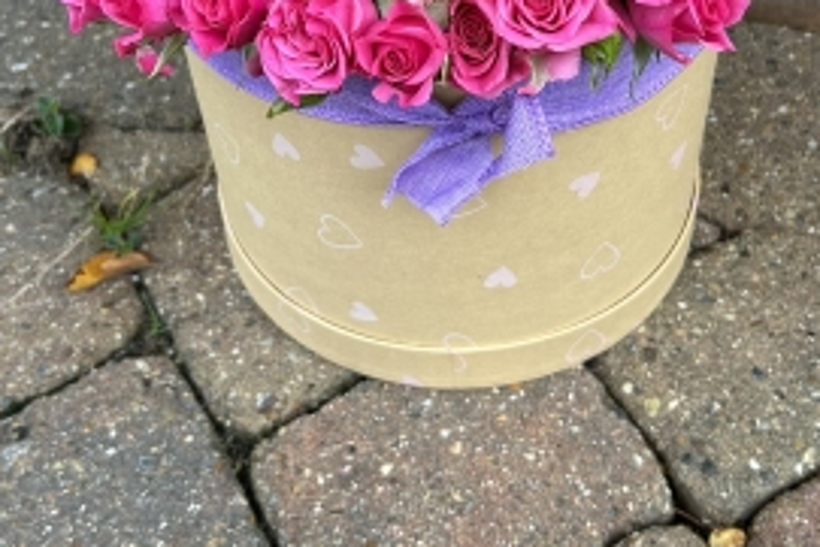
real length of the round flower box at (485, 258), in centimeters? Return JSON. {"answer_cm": 18.7}
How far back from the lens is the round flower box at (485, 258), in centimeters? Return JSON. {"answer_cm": 81.1}
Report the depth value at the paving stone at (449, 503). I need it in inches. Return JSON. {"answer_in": 32.3}
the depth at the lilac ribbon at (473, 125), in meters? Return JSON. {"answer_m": 0.753}
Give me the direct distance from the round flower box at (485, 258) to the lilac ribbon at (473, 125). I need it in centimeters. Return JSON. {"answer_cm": 8.1}
